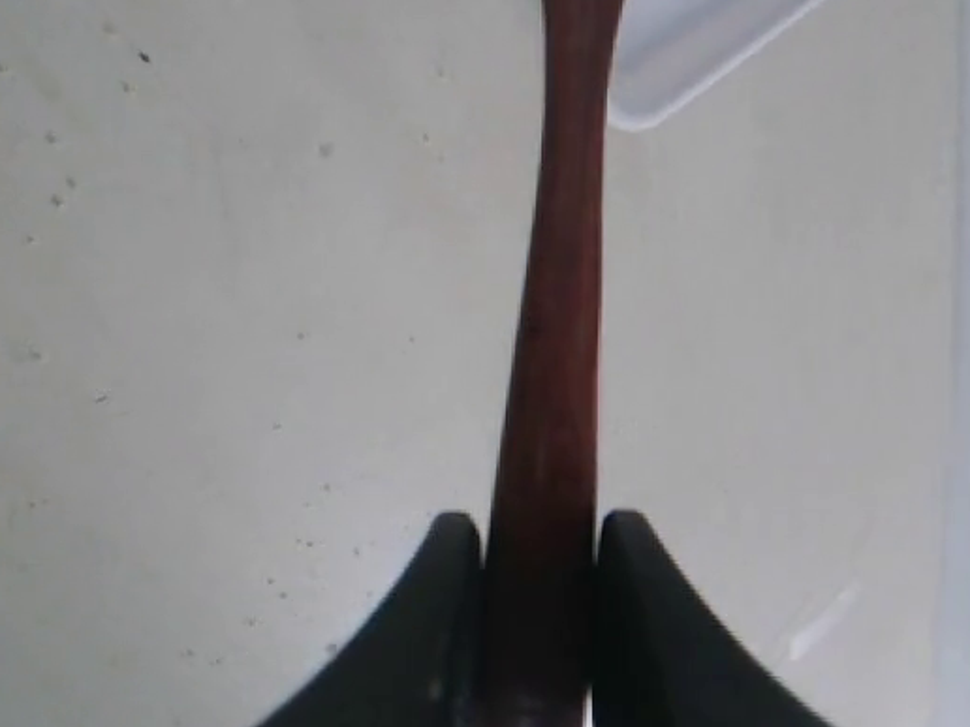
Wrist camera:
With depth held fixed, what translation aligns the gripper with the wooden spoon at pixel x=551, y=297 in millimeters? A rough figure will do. Right 2 mm; up 37 mm.
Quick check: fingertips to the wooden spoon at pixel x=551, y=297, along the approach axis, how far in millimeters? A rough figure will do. 5 mm.
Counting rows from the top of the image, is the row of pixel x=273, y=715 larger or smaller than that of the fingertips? Larger.
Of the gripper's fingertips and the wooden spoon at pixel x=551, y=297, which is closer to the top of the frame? The wooden spoon at pixel x=551, y=297.
